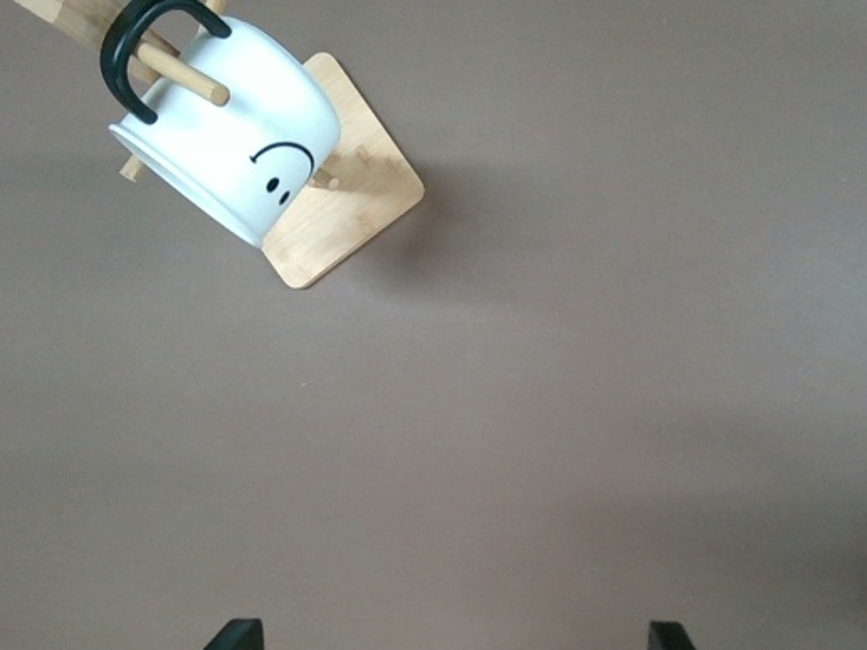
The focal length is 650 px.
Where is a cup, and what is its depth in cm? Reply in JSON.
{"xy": [241, 158], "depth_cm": 32.8}
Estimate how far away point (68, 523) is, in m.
0.67
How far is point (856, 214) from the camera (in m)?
0.58
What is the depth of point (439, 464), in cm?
63.6
